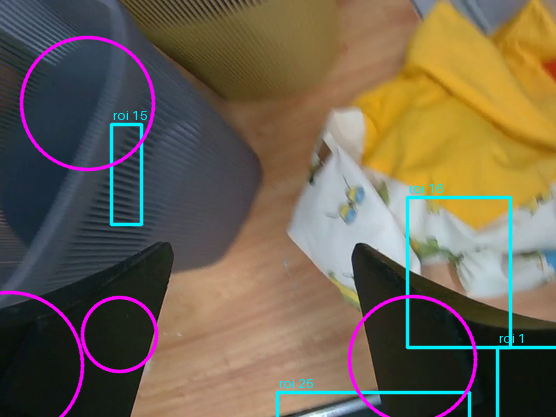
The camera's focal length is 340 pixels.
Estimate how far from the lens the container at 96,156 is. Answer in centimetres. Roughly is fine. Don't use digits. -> twenty centimetres
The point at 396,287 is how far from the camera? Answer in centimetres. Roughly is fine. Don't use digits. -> ten centimetres
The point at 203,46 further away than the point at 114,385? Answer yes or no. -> yes
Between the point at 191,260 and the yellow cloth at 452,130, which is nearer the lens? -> the yellow cloth at 452,130
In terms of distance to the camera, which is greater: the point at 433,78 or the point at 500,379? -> the point at 433,78
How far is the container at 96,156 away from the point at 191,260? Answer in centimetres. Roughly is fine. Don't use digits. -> twenty-two centimetres
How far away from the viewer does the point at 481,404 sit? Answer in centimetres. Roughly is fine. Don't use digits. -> six centimetres
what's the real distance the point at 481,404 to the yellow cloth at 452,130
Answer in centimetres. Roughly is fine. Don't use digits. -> thirty-four centimetres
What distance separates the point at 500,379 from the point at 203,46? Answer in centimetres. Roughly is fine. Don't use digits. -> thirty-eight centimetres
